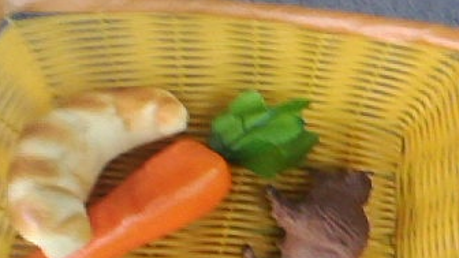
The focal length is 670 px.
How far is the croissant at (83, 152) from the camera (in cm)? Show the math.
Real span ≈ 10.2 cm
Endpoints: (17, 230), (140, 87)
Apparent span = √((140 − 17)² + (230 − 87)²) = 189 px
Depth = focal length × real span ÷ apparent span = 670 × 10.2 ÷ 189 = 36.2 cm
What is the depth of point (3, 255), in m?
0.36
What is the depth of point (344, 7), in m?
0.47
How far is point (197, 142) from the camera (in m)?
0.37
